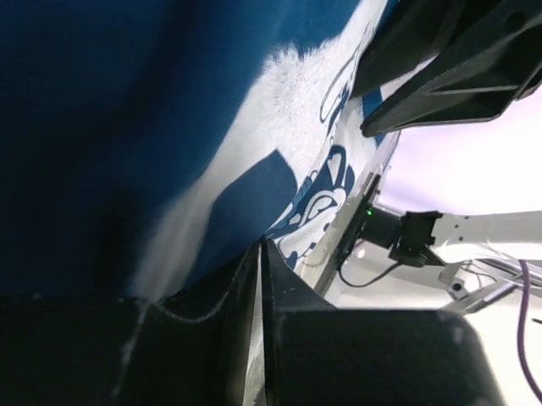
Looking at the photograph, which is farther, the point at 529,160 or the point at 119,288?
the point at 529,160

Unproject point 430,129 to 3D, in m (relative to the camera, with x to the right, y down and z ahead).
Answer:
(0.358, -0.168, 0.733)

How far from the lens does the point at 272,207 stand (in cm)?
12.4

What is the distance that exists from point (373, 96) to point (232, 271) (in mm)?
168

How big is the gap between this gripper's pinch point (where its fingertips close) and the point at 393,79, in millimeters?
142

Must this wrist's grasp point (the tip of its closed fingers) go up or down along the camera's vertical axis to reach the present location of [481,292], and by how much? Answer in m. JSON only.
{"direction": "down", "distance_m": 0.216}

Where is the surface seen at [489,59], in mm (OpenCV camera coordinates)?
(107, -71, 160)

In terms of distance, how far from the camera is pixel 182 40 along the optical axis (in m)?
0.066

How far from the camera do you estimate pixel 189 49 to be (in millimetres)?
68

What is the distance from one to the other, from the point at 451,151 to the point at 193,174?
798mm

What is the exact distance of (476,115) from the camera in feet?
0.610

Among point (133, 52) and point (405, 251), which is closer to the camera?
point (133, 52)

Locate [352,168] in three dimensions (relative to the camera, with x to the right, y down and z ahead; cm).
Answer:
(4.9, -2.2, 19.7)

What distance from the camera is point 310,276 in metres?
0.390

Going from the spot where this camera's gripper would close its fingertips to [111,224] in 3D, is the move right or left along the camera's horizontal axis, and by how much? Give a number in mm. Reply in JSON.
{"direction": "left", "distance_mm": 29}

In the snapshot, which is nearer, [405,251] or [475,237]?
[475,237]

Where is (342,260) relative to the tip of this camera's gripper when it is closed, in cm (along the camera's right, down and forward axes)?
(12.5, 7.3, 39.4)

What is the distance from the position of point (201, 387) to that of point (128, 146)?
0.048 m

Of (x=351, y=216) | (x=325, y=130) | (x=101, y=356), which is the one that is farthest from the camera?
(x=351, y=216)

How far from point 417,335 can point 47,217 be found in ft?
0.218

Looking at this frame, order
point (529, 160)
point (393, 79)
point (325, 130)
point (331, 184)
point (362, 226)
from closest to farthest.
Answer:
point (325, 130) < point (331, 184) < point (393, 79) < point (362, 226) < point (529, 160)

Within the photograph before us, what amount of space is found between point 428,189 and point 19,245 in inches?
35.74

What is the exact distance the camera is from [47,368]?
0.098ft

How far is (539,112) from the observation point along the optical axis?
1.989ft

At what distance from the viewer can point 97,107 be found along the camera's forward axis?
0.062 meters

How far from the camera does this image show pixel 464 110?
0.613 feet

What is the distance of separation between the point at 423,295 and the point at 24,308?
1388mm
